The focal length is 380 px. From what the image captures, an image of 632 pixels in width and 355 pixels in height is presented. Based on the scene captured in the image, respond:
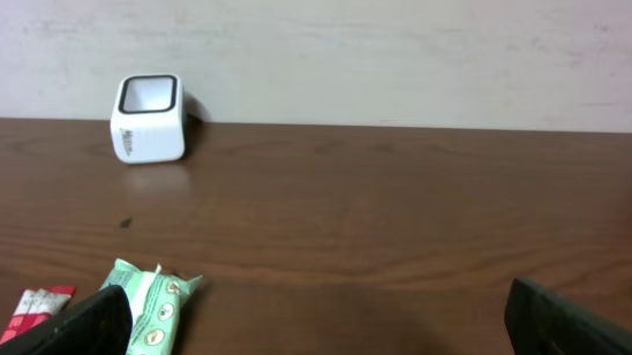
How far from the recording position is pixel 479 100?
1.960 feet

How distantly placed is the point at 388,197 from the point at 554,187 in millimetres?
212

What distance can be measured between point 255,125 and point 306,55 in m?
0.137

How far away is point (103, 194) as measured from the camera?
1.407ft

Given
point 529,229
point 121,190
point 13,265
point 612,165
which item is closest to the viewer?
point 13,265

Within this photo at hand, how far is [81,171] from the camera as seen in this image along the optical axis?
1.558 feet

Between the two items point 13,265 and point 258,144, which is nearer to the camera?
point 13,265

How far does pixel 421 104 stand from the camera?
0.601 m

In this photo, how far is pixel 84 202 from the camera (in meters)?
0.414

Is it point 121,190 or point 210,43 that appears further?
point 210,43

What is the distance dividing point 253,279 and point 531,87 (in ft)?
1.717

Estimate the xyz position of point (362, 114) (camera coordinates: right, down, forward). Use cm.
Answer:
(7.6, -10.2, 61.1)

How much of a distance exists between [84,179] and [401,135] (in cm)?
44.5

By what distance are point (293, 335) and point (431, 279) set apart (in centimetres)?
13.1

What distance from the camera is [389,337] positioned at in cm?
27.5

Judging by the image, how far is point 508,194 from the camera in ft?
1.466

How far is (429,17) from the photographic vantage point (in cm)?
53.5

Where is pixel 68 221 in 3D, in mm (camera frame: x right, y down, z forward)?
(-257, 46, 383)

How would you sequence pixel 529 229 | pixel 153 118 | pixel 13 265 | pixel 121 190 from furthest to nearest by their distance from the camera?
pixel 153 118, pixel 121 190, pixel 529 229, pixel 13 265

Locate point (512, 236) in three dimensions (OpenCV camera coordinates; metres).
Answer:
(0.198, 0.060, 0.378)

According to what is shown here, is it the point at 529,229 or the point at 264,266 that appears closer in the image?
the point at 264,266

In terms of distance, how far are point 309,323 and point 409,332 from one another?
0.247 feet

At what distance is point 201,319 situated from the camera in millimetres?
284
